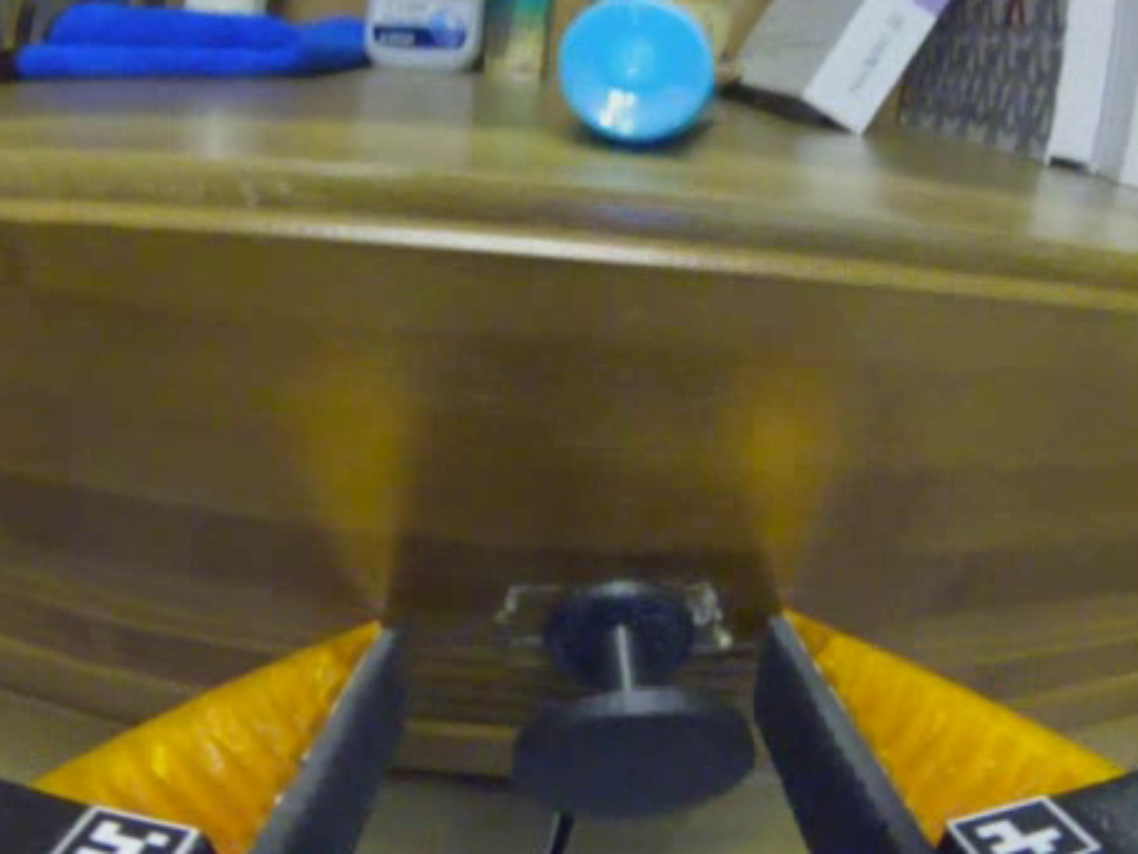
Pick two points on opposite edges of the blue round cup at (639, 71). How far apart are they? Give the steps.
True size ≈ 3.5 cm
Opposite edges: (558, 71), (714, 71)
Apparent size = 714 - 558 = 156 px
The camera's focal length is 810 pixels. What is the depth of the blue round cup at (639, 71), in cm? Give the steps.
Distance from the camera = focal length * true size / apparent size = 810 * 3.5 / 156 = 18.2 cm
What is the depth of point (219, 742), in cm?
9.3
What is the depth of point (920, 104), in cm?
41.3
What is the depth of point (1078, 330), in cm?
11.5
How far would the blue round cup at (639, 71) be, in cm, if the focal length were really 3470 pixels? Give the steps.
Distance from the camera = focal length * true size / apparent size = 3470 * 3.5 / 156 = 77.9 cm
